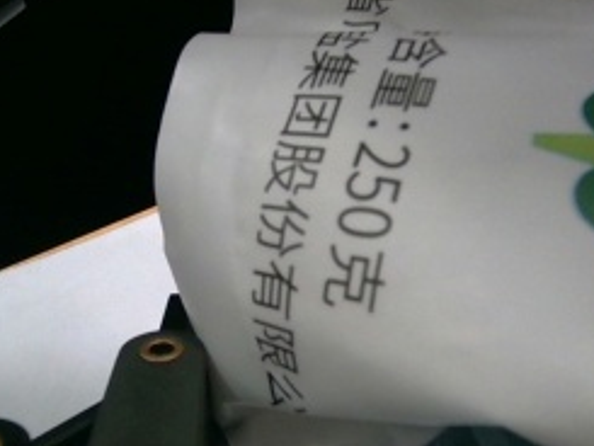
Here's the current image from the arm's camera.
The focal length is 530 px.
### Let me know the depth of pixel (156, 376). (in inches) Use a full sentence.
The camera is separated from pixel (156, 376) by 2.7in.

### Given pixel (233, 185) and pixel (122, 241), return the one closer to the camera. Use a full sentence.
Comparing pixel (233, 185) and pixel (122, 241), the smaller distance from the camera belongs to pixel (233, 185).

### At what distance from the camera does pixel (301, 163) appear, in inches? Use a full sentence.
The distance from the camera to pixel (301, 163) is 2.7in.

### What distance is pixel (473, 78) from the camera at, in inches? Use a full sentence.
From the viewpoint of this photo, pixel (473, 78) is 2.8in away.

